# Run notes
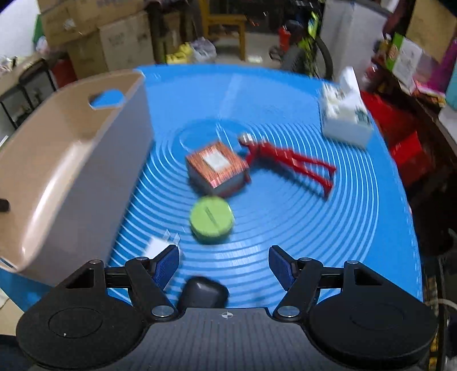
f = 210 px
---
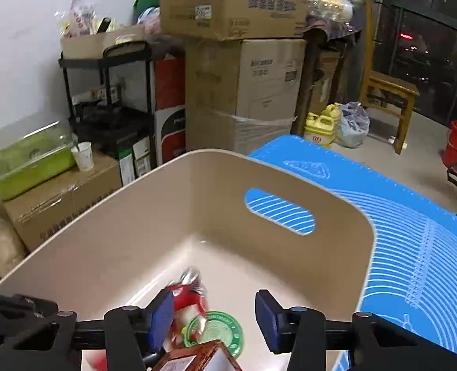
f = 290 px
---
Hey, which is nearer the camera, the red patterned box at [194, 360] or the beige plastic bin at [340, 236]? The red patterned box is closer to the camera.
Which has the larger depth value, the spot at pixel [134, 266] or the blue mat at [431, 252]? The blue mat at [431, 252].
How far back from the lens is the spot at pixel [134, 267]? About 10.8 inches from the camera.
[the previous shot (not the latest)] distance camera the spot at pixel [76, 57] It's 24.4 inches away.
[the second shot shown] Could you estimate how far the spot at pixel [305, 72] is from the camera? About 44.4 inches from the camera.
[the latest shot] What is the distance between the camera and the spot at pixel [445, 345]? Depth: 9.3 inches.
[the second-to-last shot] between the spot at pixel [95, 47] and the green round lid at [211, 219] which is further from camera That would be the spot at pixel [95, 47].
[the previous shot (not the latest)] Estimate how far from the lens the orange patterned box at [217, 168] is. About 9.4 inches.
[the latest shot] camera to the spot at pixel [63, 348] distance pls About 2.4 inches from the camera.
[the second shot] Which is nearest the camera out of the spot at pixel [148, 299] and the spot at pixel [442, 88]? That's the spot at pixel [148, 299].
